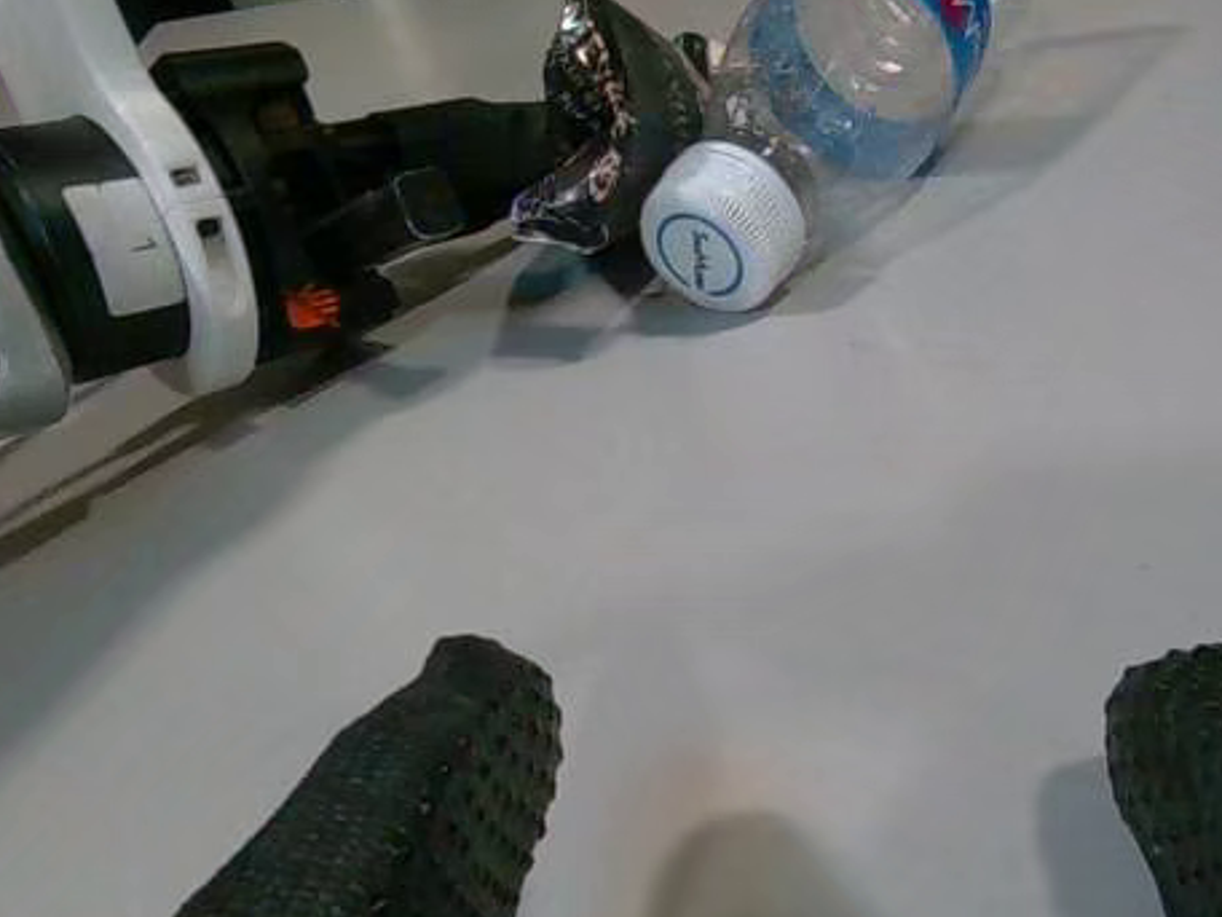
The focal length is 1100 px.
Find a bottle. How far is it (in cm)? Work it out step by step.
Location: (850, 63)
Endpoints: (725, 57), (918, 168)
Apparent size = sqrt((918 - 725)^2 + (168 - 57)^2) = 223 px
Actual size: about 4.9 cm
Distance = focal length * actual size / apparent size = 1100 * 4.9 / 223 = 24.2 cm
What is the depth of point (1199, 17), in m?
0.314
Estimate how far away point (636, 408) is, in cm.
22.1
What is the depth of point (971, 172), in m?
0.269
